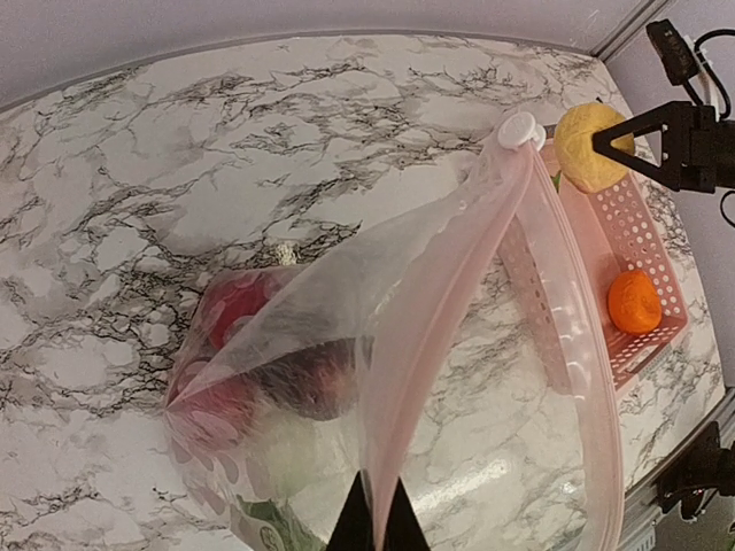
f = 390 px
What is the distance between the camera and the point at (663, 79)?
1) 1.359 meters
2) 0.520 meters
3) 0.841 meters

2) 0.520 meters

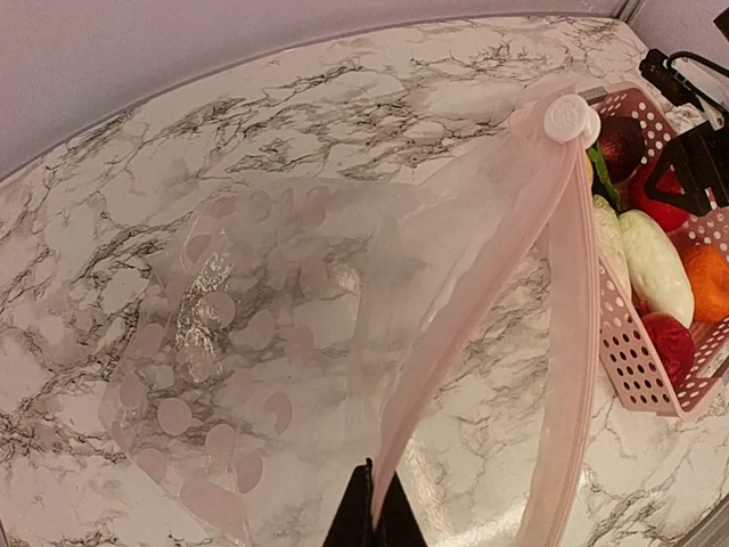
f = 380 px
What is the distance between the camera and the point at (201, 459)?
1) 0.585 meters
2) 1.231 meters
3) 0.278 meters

3) 0.278 meters

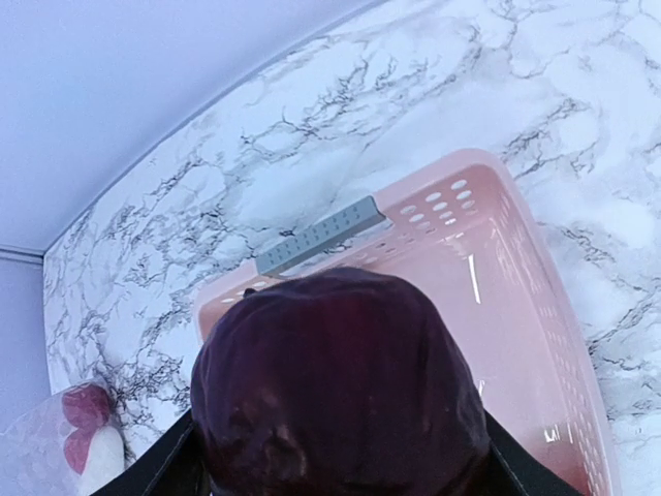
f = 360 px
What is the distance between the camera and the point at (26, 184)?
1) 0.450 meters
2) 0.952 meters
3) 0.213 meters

1) 0.450 meters

